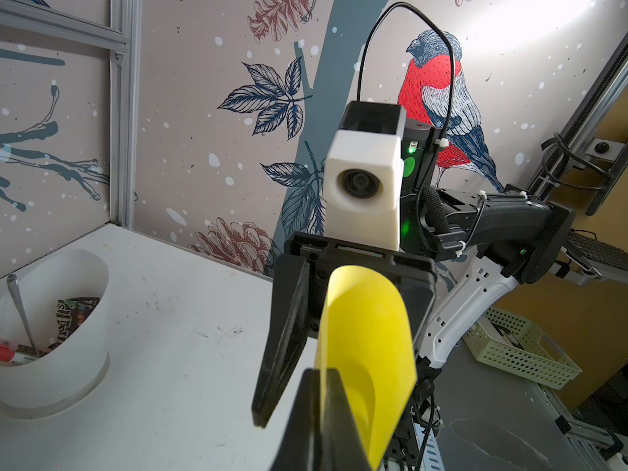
nearer the camera? point (x=115, y=343) or point (x=344, y=404)
A: point (x=115, y=343)
B: point (x=344, y=404)
-> B
Tell me the distance from the viewpoint to point (x=192, y=431).
A: 6.5 inches
B: 15.9 inches
C: 10.2 inches
D: 24.9 inches
-> B
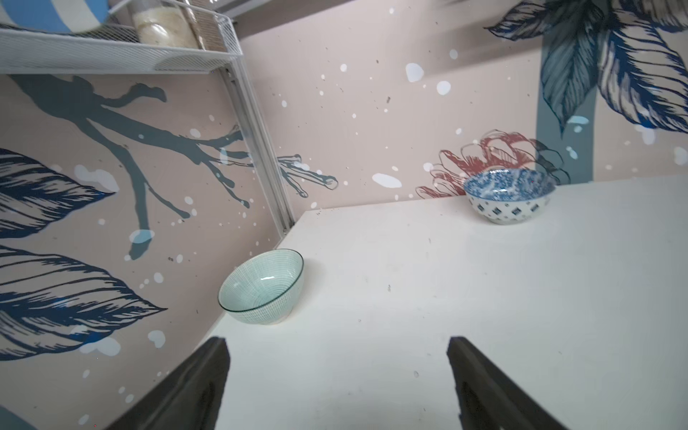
nearer the camera? point (x=541, y=287) or point (x=536, y=99)
A: point (x=536, y=99)
B: point (x=541, y=287)
-> B
Tell me the distance from the viewpoint to point (x=105, y=371).
A: 108.1 inches
B: 11.1 inches
C: 50.6 inches
D: 23.6 inches
-> B
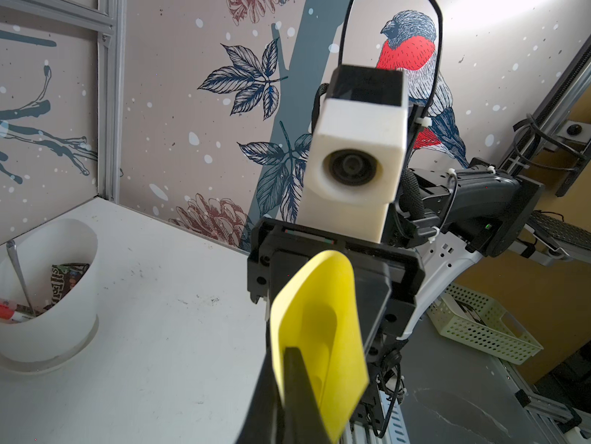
nearer the camera? point (x=487, y=133) or point (x=337, y=277)
A: point (x=337, y=277)
B: point (x=487, y=133)
-> A
Tell me the distance from the viewpoint to point (x=120, y=162).
A: 28.5 inches
B: 49.7 inches
-> A
